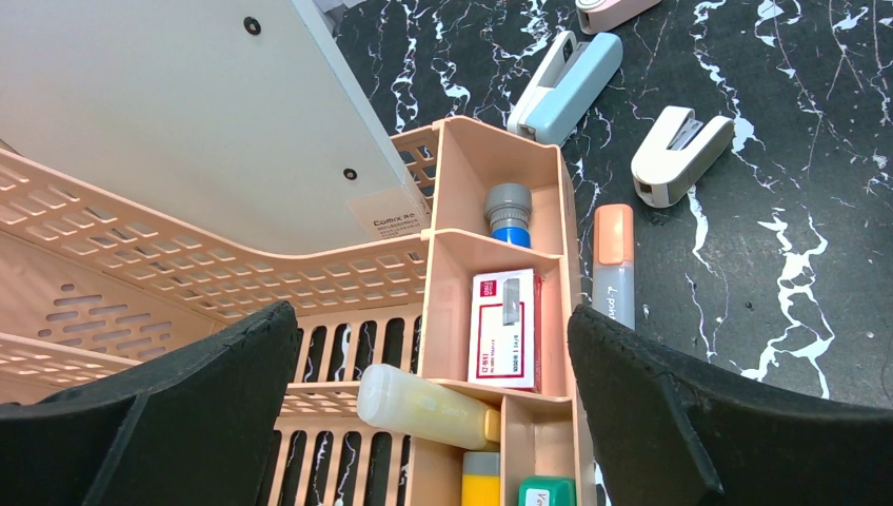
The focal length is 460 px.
1. lateral offset of the peach desk organiser located at (448,190) from the gripper fingers in inches?
Right: 0.3 in.
2. how much further does the gripper need to advance to be level with the peach desk organiser located at (448,190)
(A) 4.7 in
(B) 8.2 in
A
